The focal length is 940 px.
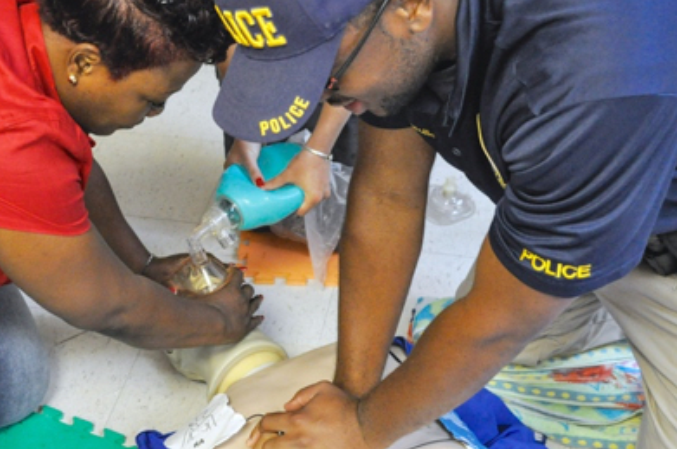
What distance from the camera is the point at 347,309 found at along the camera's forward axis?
1622 mm

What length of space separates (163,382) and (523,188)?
1.23m

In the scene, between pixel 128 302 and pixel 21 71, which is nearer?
pixel 21 71

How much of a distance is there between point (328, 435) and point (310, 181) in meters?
0.69

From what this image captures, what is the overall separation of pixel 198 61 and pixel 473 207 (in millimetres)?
1341

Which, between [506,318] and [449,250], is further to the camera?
[449,250]

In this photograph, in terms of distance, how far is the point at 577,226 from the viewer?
3.58 feet

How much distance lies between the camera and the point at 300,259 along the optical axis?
95.6 inches

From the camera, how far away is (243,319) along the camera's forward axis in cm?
192

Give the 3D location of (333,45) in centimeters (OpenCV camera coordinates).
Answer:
(-1, -20, 104)

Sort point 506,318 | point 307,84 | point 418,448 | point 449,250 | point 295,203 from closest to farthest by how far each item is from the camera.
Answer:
point 307,84 < point 506,318 < point 418,448 < point 295,203 < point 449,250

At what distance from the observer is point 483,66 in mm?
1158

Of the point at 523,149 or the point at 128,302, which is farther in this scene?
the point at 128,302

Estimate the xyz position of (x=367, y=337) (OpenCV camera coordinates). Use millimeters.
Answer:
(48, 189, 1603)

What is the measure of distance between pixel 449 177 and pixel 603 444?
0.89 meters

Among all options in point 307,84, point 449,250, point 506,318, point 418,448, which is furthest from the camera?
point 449,250

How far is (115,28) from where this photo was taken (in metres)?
1.29

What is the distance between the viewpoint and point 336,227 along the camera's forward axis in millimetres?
2329

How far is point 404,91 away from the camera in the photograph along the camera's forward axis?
1.14 m

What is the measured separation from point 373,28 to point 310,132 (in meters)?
1.21

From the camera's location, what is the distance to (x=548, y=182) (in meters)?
1.08

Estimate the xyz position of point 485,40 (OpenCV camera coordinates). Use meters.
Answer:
(0.17, -0.21, 1.12)

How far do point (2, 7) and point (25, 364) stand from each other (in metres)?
0.86
